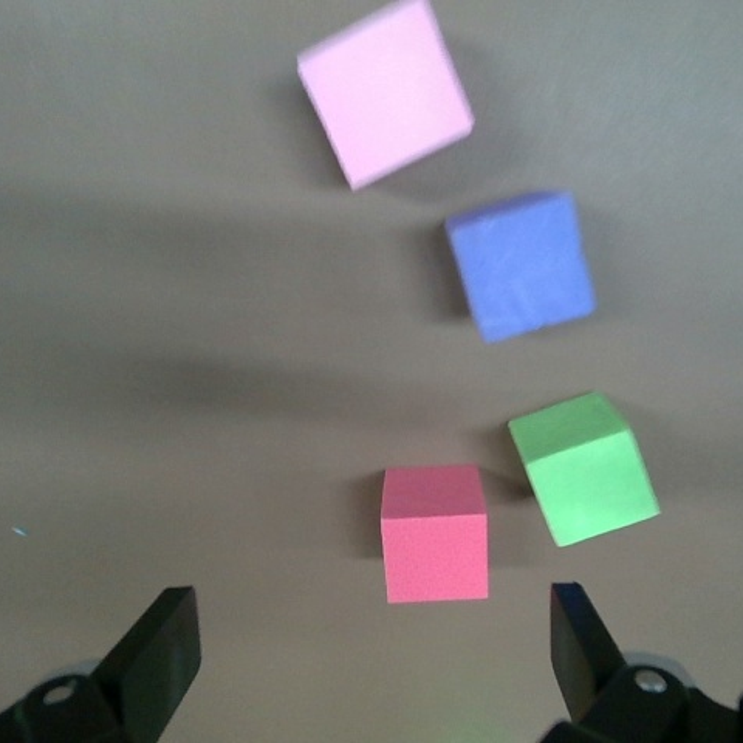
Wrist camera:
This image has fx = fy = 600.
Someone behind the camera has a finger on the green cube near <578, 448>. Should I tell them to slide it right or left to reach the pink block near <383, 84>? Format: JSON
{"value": "left"}

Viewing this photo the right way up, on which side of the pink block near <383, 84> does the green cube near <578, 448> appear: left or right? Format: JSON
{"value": "right"}

